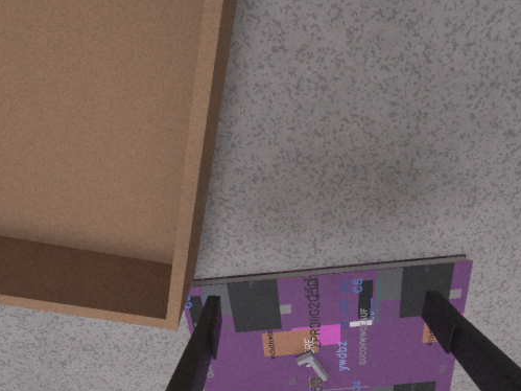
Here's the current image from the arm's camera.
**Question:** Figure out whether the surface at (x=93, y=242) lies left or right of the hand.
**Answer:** Left.

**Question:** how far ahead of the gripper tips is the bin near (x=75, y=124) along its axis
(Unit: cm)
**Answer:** 8.3 cm.

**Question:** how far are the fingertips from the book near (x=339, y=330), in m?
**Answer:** 0.128 m.

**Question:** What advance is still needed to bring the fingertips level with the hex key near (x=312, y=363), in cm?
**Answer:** 7.3 cm.

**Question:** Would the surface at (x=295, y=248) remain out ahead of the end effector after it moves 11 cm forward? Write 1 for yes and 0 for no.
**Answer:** 0

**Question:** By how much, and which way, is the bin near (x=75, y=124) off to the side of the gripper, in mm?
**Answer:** 156 mm to the left.

